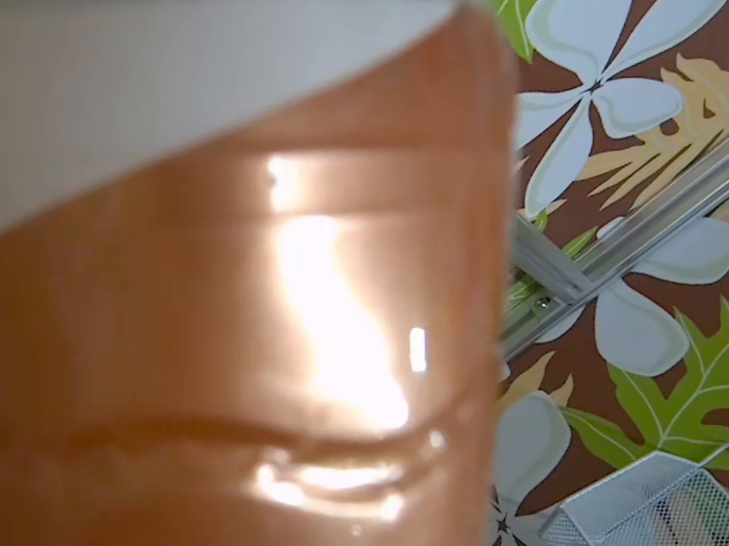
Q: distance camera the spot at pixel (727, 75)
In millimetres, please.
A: approximately 626 millimetres
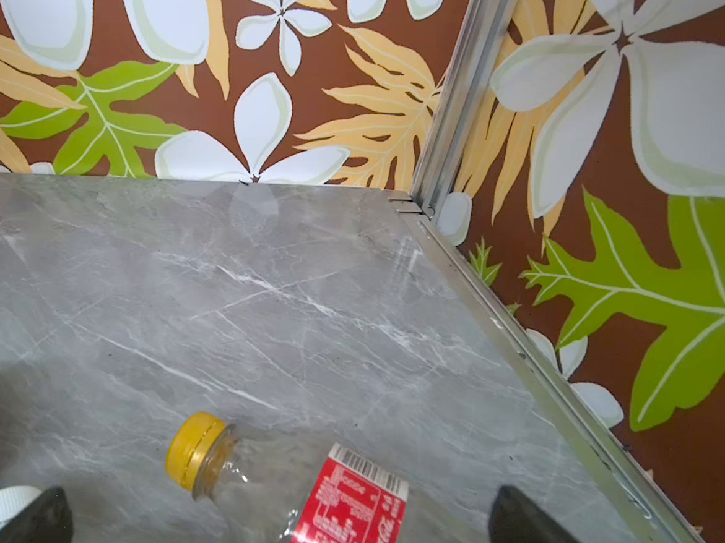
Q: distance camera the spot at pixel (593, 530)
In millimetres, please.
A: approximately 241 millimetres
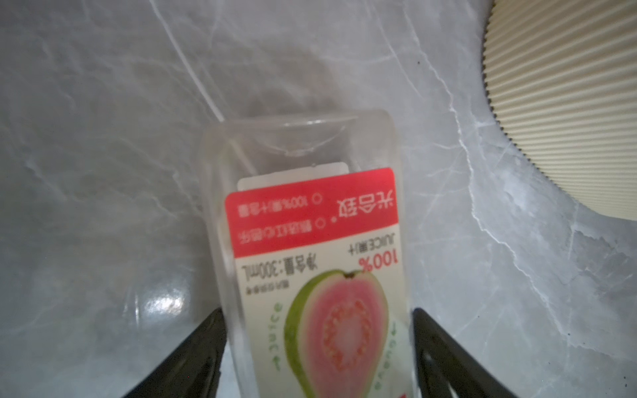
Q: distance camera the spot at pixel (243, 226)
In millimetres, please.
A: approximately 60 millimetres
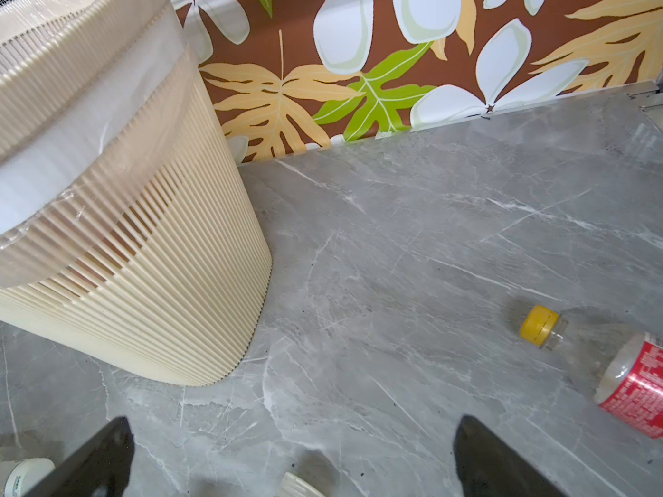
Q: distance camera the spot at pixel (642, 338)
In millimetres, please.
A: approximately 256 millimetres
